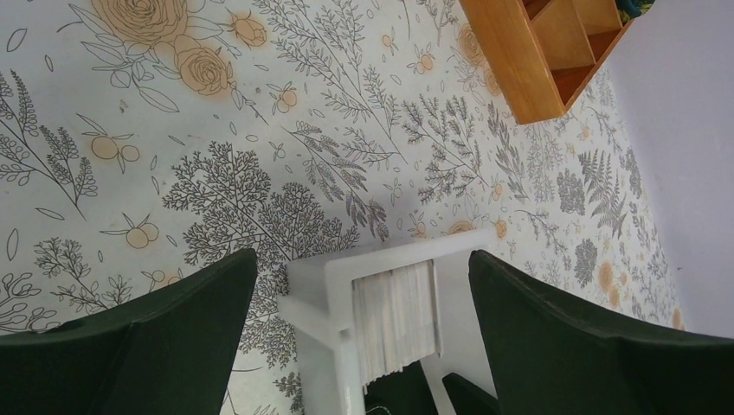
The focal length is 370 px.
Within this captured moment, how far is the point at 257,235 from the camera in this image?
227 millimetres

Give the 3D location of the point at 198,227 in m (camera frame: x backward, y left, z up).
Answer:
(-0.207, 0.095, -0.009)

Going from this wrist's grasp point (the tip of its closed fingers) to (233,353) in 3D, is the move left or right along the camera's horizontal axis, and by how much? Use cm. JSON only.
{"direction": "left", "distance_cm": 4.4}

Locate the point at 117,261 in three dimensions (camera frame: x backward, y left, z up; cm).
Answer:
(-18.6, 12.7, -2.5)

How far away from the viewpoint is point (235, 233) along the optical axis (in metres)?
0.22

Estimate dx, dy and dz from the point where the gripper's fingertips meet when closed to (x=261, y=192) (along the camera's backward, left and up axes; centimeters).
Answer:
(-7.9, 6.3, 3.0)

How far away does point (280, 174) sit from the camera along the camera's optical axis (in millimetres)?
235

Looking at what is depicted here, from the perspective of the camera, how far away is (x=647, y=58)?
489 millimetres

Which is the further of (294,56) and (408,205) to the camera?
(408,205)

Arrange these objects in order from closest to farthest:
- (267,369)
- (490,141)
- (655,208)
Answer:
(267,369)
(490,141)
(655,208)

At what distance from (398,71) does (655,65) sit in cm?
41.5

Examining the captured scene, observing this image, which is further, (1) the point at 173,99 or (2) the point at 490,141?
(2) the point at 490,141

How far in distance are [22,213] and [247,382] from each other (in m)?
0.14

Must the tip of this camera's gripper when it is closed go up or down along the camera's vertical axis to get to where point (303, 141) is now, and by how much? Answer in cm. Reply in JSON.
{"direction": "up", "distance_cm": 6.5}

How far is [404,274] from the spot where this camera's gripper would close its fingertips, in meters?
0.05

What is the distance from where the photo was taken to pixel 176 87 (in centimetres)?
20.1

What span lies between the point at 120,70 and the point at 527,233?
36.6 cm

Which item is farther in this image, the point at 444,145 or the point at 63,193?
the point at 444,145

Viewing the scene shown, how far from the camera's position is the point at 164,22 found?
0.650 ft

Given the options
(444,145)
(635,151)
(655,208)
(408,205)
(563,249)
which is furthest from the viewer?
(655,208)

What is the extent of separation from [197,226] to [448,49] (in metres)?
0.25

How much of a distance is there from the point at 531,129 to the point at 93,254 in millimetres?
388

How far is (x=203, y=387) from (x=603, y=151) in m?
0.54

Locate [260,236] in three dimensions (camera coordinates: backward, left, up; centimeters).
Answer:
(-22.7, 6.6, -1.5)

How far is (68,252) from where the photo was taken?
17.5cm

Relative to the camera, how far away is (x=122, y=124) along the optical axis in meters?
0.19

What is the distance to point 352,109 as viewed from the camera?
0.27m
